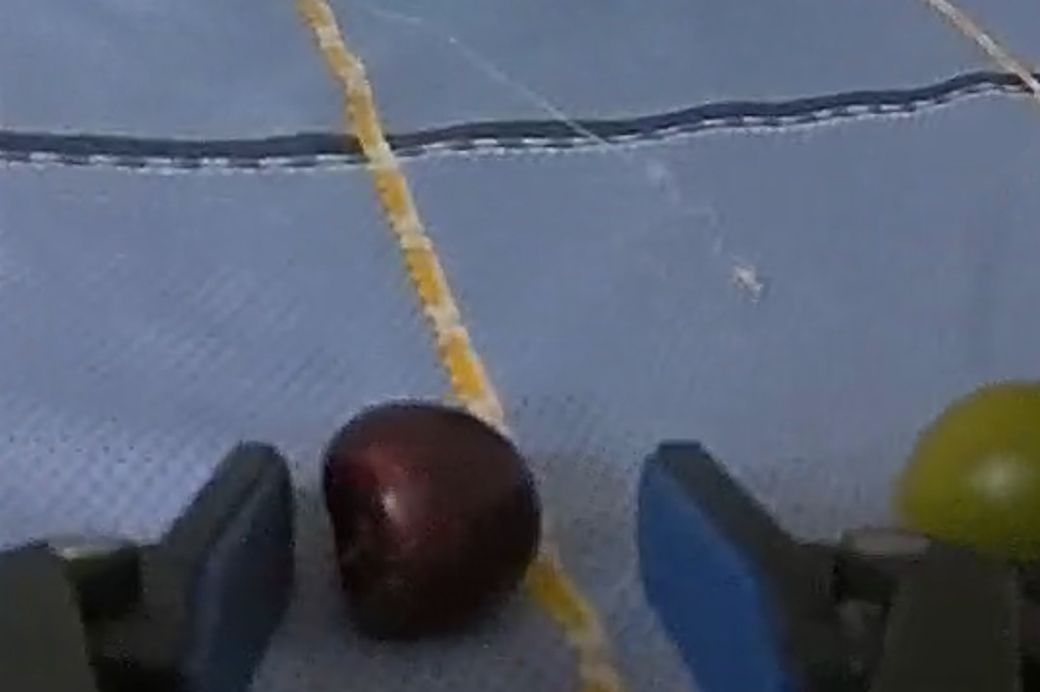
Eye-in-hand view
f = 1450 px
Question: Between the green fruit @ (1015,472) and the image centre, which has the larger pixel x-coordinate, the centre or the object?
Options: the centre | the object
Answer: the object

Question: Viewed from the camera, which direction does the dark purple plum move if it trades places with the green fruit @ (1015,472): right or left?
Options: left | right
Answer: right

